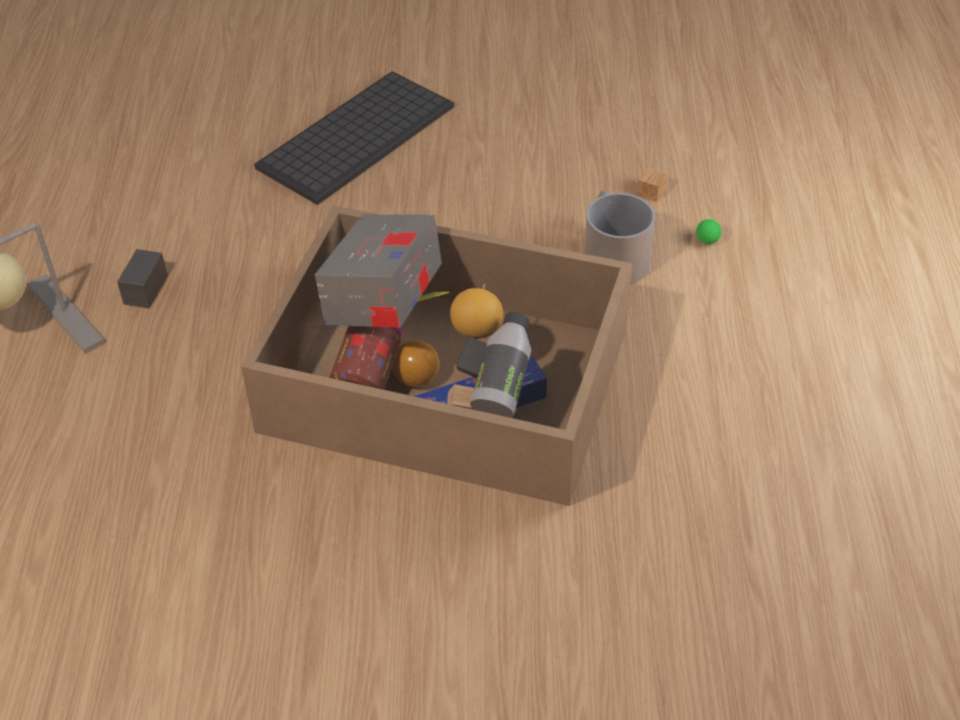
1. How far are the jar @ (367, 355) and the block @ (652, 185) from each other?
0.55m.
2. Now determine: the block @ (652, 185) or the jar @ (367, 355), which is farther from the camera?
The block.
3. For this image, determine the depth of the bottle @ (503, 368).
1.61m.
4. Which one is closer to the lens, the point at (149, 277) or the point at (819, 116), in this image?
The point at (149, 277).
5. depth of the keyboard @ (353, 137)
2.08m.
